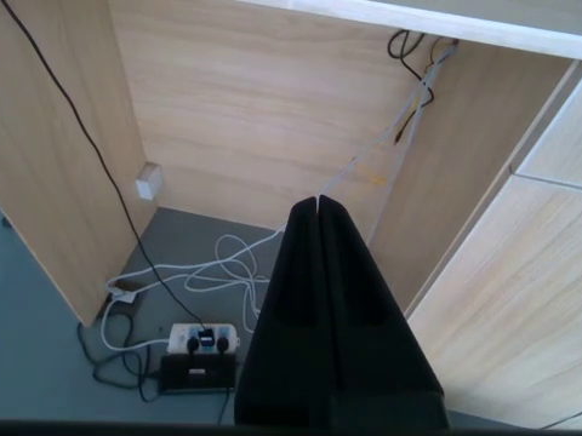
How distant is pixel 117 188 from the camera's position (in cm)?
104.9

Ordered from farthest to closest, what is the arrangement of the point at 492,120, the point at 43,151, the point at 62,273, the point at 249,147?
the point at 249,147 → the point at 62,273 → the point at 43,151 → the point at 492,120

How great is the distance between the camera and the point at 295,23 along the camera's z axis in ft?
2.739

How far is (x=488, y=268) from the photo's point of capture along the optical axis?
54.7cm

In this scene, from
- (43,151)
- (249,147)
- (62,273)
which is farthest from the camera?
(249,147)

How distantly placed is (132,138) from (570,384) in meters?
1.137

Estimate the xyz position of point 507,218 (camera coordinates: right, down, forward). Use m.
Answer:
(0.262, 0.001, 0.485)

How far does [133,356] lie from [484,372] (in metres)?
0.835

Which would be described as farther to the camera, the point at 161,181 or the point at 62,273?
the point at 161,181

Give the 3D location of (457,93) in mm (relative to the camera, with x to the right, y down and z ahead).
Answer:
(277, -204, 670)

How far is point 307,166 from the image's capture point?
111.1 cm

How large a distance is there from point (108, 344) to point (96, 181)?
436 mm

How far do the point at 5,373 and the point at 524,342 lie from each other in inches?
45.89

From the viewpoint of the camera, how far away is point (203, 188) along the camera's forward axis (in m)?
1.240

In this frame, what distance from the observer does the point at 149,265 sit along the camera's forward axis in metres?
1.212

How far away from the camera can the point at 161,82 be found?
0.987 m

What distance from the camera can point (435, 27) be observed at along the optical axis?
33.1cm

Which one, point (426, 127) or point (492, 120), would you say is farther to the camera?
point (426, 127)

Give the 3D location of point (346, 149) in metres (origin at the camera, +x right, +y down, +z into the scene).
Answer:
(0.146, -0.174, 1.047)

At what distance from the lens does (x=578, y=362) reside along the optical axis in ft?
2.329

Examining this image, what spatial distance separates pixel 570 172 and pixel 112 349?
1065 mm

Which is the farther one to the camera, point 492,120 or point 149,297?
point 149,297

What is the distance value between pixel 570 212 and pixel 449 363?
46.1cm
